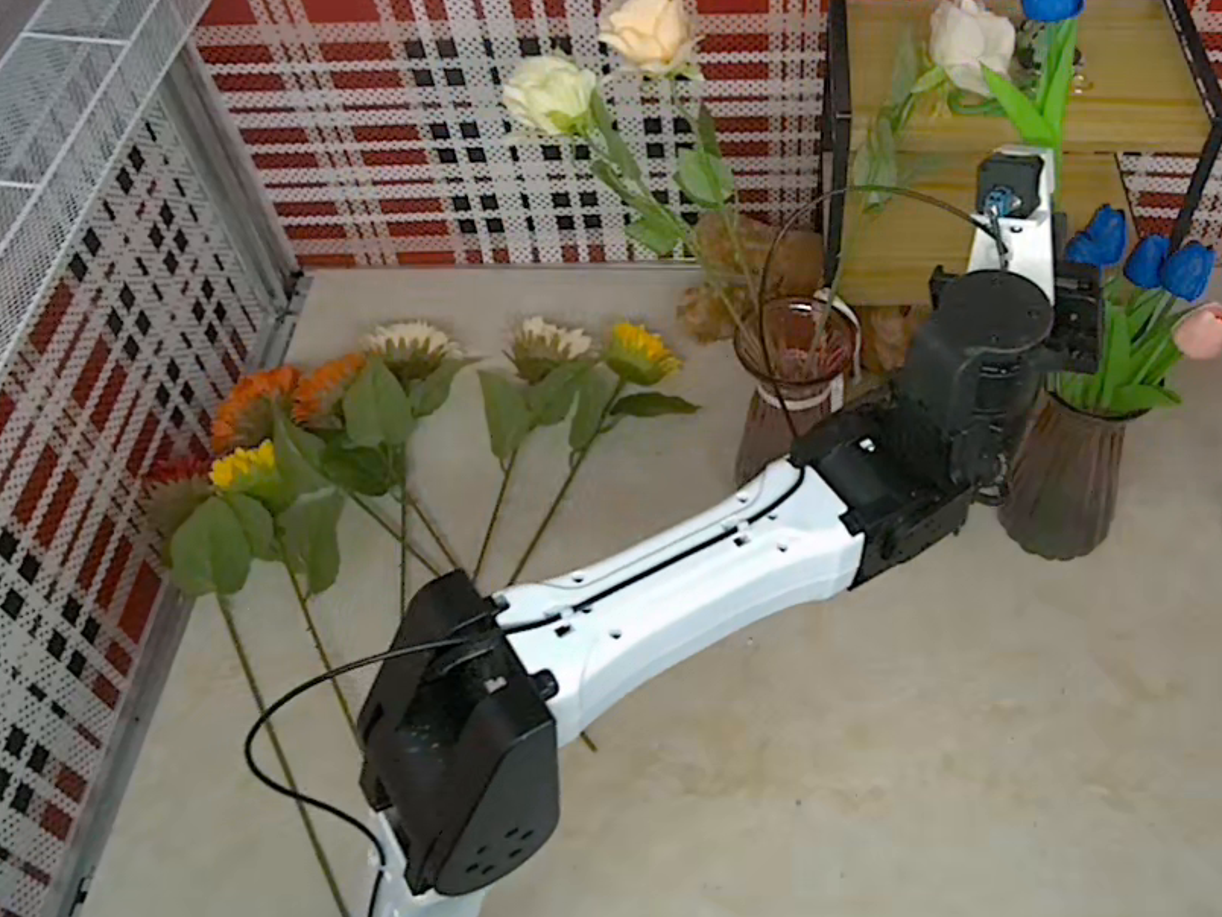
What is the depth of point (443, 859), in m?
0.480
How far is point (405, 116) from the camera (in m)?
1.138
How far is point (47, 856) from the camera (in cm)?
88.1
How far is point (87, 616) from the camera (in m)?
0.935
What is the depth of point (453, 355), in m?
1.140
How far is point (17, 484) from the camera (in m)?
0.852
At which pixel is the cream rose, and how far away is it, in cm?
(654, 26), 78.0 cm
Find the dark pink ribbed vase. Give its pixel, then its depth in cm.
(1067, 514), 96.1 cm
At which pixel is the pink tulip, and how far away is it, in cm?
(1203, 333), 76.9 cm
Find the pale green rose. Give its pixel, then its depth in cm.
(550, 92), 80.1 cm
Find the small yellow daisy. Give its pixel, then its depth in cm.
(236, 463), 100.9 cm
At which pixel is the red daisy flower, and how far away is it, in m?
(169, 487), 1.008 m
